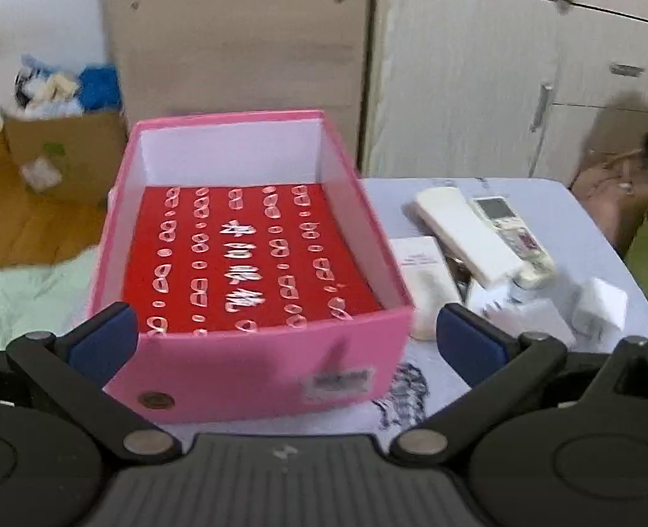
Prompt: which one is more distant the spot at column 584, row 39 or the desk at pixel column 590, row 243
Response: spot at column 584, row 39

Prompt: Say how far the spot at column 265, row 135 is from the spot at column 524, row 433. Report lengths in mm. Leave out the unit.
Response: 462

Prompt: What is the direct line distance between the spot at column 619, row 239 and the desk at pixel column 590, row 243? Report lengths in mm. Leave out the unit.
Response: 524

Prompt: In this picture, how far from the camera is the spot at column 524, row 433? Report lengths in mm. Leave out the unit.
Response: 64

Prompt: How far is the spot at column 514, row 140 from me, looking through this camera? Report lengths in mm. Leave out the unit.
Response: 897

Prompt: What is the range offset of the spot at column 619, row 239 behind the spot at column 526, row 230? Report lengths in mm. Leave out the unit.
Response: 408

